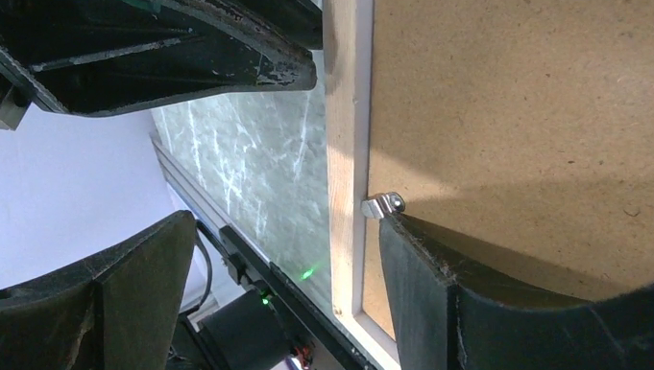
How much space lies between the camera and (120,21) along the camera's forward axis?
0.109 meters

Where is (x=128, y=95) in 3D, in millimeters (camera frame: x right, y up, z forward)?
(-63, 29, 128)

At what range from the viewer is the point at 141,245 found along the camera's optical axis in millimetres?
104

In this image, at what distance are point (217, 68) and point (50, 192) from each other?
45.4 centimetres

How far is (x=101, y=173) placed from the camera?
50.1cm

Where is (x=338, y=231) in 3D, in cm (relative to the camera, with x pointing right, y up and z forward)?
(0.5, -1.9, 17.7)

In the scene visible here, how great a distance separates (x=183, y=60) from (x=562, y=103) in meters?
0.100

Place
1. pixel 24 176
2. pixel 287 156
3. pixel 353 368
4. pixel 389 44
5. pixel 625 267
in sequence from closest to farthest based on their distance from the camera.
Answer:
pixel 625 267 < pixel 389 44 < pixel 287 156 < pixel 353 368 < pixel 24 176

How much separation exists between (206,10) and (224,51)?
0.053ft

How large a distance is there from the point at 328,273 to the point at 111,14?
192 mm

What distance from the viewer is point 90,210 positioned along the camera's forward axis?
51.4 centimetres

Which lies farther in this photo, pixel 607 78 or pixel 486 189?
pixel 486 189

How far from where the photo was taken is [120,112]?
0.129 metres

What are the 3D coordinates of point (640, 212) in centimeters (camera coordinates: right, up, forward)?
(6.4, -0.6, 8.8)

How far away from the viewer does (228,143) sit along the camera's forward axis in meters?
0.305

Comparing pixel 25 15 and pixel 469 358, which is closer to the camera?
pixel 469 358

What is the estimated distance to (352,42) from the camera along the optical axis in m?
0.118

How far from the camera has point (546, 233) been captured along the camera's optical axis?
0.347 ft

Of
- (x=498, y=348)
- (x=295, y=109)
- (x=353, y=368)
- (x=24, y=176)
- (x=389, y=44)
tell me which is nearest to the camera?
(x=498, y=348)

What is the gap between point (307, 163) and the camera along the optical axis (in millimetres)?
219

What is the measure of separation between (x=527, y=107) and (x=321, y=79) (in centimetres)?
9.3

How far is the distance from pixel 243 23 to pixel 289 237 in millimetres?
197

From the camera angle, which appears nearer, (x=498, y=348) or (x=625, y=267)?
(x=498, y=348)
